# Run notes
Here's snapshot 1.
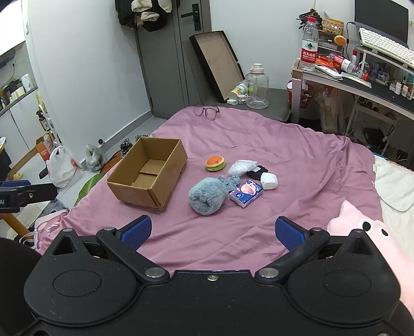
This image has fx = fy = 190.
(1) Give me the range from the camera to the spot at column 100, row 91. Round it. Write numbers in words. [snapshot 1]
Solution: one hundred thirty-two centimetres
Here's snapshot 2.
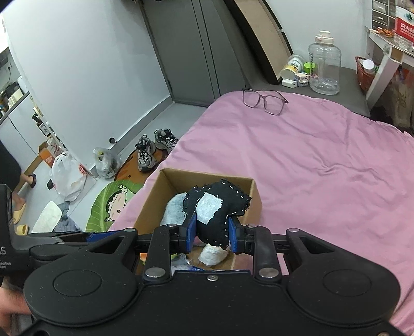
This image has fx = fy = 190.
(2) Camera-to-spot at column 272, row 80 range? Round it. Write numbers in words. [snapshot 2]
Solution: sixty-six centimetres
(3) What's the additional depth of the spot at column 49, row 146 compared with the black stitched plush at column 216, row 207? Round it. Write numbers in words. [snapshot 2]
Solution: one hundred seven centimetres
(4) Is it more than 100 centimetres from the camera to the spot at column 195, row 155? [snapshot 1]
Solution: no
